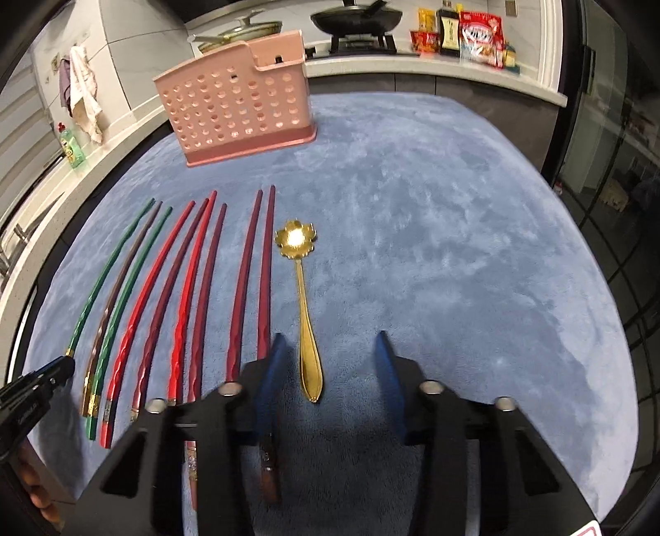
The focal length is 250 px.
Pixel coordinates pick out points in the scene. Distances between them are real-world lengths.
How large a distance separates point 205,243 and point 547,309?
0.852 ft

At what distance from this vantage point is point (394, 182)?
0.686 ft

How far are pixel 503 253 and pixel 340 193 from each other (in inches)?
5.41

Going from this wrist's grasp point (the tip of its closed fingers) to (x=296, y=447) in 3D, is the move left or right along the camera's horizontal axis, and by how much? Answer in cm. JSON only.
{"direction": "left", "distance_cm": 1.8}

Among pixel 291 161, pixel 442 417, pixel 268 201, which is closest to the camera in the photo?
pixel 442 417

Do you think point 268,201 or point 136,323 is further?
point 268,201

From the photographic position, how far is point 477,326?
127 millimetres

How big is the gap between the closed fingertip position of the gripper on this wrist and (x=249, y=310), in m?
0.06

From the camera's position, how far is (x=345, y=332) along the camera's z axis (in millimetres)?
136

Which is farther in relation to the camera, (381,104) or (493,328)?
(381,104)

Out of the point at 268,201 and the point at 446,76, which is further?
the point at 446,76

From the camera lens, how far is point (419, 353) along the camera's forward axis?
0.12 metres

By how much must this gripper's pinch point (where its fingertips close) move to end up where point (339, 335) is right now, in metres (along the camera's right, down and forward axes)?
(0.003, -0.006, 0.006)

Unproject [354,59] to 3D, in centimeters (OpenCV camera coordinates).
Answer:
(6.0, -56.5, 48.0)

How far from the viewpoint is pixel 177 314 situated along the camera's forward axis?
15.3 centimetres

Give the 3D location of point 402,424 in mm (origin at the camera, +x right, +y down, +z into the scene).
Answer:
(22, 45, 67)

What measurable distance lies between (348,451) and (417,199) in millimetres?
183

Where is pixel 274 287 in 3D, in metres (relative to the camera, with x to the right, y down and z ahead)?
(-0.036, 0.006, 0.158)

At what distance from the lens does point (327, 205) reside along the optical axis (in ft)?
0.65

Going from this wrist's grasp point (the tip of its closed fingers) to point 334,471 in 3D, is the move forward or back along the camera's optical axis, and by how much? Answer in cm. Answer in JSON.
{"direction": "back", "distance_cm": 3.5}

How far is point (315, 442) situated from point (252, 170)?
256 millimetres

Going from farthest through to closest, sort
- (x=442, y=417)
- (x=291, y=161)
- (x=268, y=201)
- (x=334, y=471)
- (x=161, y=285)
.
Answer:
(x=291, y=161) > (x=268, y=201) > (x=161, y=285) > (x=334, y=471) > (x=442, y=417)

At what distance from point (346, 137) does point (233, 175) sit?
140mm

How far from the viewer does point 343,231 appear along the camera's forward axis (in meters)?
0.18

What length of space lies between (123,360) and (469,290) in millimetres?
239

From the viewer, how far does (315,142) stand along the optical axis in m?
0.27

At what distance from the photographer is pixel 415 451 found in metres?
0.10
